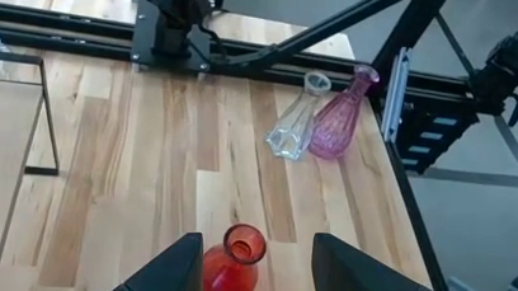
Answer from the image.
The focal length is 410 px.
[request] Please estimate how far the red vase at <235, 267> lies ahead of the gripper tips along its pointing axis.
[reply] 10.4 inches from the fingertips.
